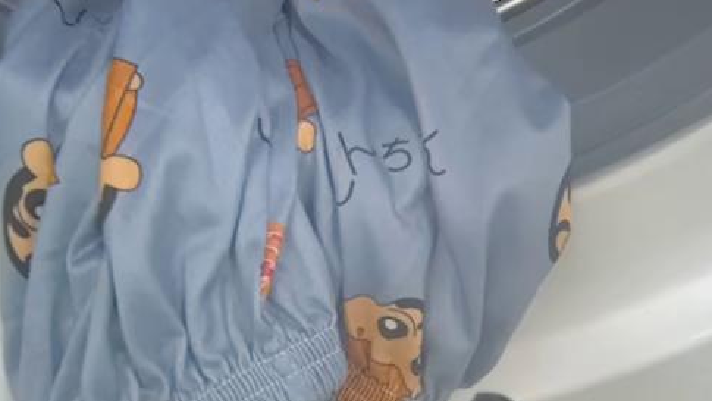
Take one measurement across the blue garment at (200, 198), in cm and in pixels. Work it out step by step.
Physical span: about 13.3 cm
Edge pixels: (2, 221), (568, 156)
Span in the image = sqrt((568 - 2)^2 + (221 - 156)^2) = 570 px
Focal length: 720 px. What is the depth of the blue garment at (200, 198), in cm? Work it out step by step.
Distance = focal length * physical span / span in the image = 720 * 13.3 / 570 = 16.8 cm
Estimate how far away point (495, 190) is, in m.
0.174
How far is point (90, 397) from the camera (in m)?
0.155
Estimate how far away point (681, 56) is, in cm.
17.7
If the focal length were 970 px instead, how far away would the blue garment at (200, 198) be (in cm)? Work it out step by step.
Distance = focal length * physical span / span in the image = 970 * 13.3 / 570 = 22.6 cm
